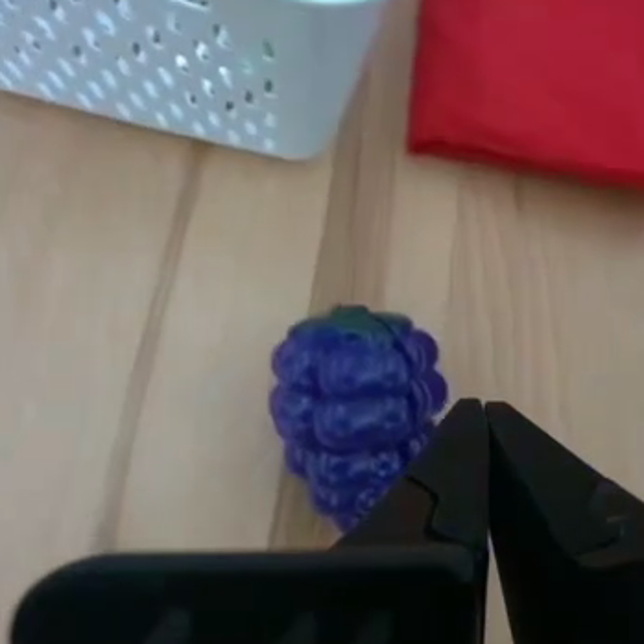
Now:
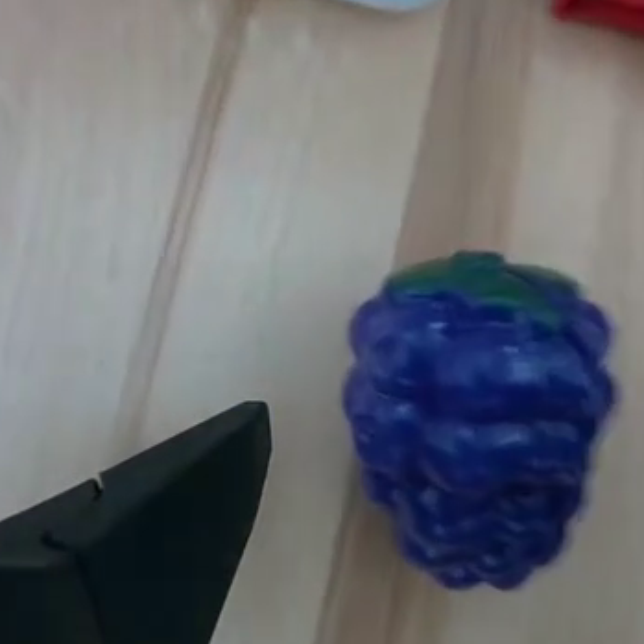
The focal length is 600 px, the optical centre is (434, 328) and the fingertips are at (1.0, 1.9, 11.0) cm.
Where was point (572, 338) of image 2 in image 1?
[402, 350]
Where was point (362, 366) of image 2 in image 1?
[280, 381]
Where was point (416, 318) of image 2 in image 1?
[308, 343]
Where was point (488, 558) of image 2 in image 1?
[362, 496]
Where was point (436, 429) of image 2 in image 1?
[323, 409]
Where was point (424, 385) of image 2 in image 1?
[314, 382]
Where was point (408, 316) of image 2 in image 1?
[304, 343]
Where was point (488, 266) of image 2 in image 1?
[355, 312]
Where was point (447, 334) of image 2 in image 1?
[325, 351]
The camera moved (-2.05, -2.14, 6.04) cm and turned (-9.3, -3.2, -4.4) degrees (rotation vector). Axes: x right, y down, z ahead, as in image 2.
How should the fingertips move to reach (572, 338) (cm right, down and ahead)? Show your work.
Same point in image 1: (402, 350)
Lens distortion: small
With the camera's turn undone = (402, 350) rotated by (9.3, 3.2, 4.4) degrees = (438, 251)
Disparity in x = 438 - 572 = -134 px
Pixels from centre = 438 - 434 = 4 px
Depth = (focal length · move right - pixels from centre · move ahead) / disparity = (600 · (-2.05) - 4 · 6.04) / (-134) = (-1230 - 24.16) / (-134) = -1254.16 / (-134) = 9.4 cm
Right of the camera = (x - centre x) · depth / focal length = (572 - 434) · 9.4 / 600 = 2.2 cm
Down from the camera = (y - centre y) · depth / focal length = (338 - 328) · 9.4 / 600 = 0.2 cm
From the fingertips = (right, down, depth) - fingertips = (2.2, 0.2, 9.4) - (1.0, 1.9, 11.0) = (1.2, -1.7, -1.6) cm
Between the fingers? no
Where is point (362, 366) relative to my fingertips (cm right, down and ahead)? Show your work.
Same point in image 1: (280, 381)
Lens distortion: small
With the camera's turn undone = (280, 381) rotated by (9.3, 3.2, 4.4) degrees = (315, 273)
Disparity in y = 273 - 366 = -93 px
Pixels from centre = 273 - 328 = -55 px
Depth = (focal length · move down - pixels from centre · move ahead) / disparity = (600 · (-2.14) - (-55) · 6.04) / (-93) = (-1284 - (-332.2)) / (-93) = -951.8 / (-93) = 10.2 cm
Right of the camera = (x - centre x) · depth / focal length = (362 - 434) · 10.2 / 600 = -1.2 cm
Down from the camera = (y - centre y) · depth / focal length = (366 - 328) · 10.2 / 600 = 0.6 cm
From the fingertips = (right, down, depth) - fingertips = (-1.2, 0.6, 10.2) - (1.0, 1.9, 11.0) = (-2.2, -1.3, -0.8) cm
Between the fingers? maybe
